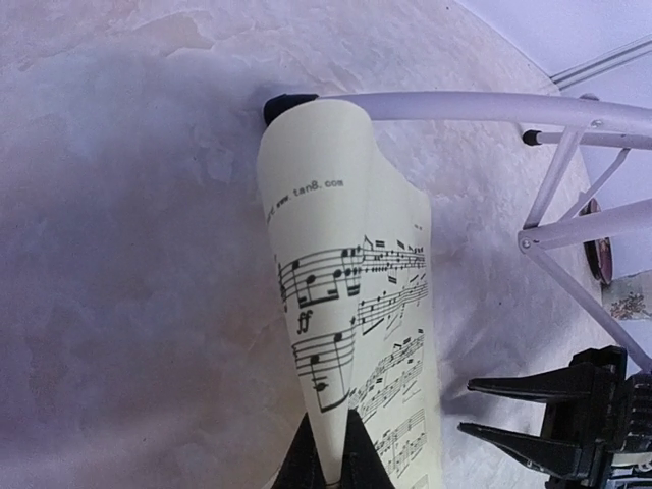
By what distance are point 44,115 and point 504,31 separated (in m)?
0.653

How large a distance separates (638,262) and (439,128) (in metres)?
0.674

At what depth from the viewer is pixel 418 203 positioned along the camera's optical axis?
0.764ft

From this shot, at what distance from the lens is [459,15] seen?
37.2 cm

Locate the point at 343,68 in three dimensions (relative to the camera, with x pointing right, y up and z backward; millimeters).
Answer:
(11, 117, -220)

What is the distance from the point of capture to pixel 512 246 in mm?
310

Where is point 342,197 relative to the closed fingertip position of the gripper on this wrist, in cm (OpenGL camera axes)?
(0.3, 6.2, 0.9)

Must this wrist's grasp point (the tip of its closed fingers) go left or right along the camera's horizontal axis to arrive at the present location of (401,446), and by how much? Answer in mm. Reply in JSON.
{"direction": "right", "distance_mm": 42}

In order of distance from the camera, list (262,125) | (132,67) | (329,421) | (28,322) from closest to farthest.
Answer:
(329,421) → (28,322) → (132,67) → (262,125)

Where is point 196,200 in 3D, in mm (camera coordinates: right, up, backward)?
(-57, 20, -149)

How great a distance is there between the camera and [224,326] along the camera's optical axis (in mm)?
146

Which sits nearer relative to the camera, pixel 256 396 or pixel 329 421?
pixel 329 421

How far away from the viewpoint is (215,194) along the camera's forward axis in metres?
0.155

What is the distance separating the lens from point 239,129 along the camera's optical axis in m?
0.168

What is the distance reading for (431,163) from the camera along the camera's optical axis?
0.833 feet

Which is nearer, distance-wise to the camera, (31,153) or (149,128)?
(31,153)

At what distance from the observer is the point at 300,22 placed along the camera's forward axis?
0.676ft

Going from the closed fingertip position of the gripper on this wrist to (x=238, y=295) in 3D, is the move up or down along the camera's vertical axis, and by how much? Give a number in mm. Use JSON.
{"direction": "up", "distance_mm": 29}

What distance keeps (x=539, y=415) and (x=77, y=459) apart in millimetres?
387

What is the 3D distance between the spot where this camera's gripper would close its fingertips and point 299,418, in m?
0.071

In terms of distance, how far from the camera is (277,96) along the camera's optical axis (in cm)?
18.5

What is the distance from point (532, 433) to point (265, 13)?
0.426 meters

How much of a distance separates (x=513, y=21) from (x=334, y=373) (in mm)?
646

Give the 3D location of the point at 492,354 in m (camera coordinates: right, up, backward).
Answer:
(0.132, -0.087, -0.259)

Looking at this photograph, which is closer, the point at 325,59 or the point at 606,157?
the point at 325,59

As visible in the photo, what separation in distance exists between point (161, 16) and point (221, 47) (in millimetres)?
39

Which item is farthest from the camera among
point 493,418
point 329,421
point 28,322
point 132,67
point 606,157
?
point 606,157
